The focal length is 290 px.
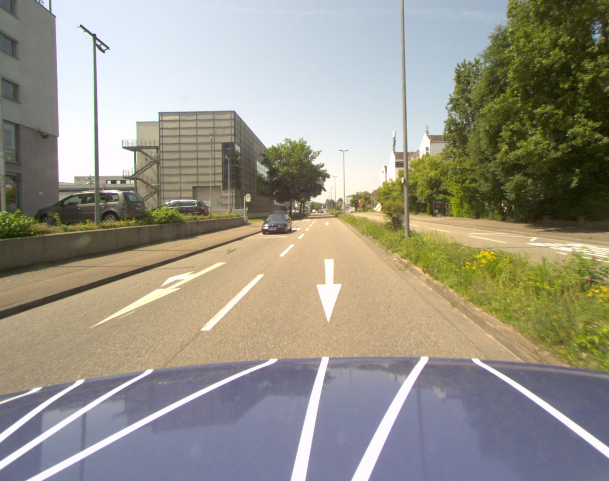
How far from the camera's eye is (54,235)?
9748mm

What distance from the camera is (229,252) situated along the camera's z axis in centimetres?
1289

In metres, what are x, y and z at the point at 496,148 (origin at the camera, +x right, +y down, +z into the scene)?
(13.51, -6.43, 19.05)

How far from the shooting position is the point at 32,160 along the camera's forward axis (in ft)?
72.1

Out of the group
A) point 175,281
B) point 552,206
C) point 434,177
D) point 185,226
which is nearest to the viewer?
point 175,281

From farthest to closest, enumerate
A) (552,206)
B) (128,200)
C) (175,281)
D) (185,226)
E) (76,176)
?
(76,176), (552,206), (185,226), (128,200), (175,281)

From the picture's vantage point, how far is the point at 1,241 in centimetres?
797

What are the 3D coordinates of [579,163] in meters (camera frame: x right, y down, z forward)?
(15.39, -4.27, 14.94)

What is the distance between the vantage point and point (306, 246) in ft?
43.3

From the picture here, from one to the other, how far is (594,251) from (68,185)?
218ft

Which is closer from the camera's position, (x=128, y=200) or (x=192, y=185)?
(x=128, y=200)

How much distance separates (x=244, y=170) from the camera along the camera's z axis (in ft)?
152

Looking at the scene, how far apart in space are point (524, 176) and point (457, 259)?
59.0 feet

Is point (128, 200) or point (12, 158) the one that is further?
point (12, 158)

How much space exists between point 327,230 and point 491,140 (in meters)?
13.1

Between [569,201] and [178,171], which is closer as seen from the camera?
[569,201]

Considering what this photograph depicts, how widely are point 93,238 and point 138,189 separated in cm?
4170

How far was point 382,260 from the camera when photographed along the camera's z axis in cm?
902

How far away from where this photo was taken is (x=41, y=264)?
347 inches

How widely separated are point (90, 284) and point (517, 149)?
1943cm

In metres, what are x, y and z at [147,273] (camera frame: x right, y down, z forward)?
(-4.39, 0.87, 8.79)

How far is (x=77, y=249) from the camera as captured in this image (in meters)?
10.00

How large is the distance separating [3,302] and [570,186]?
23.3 m
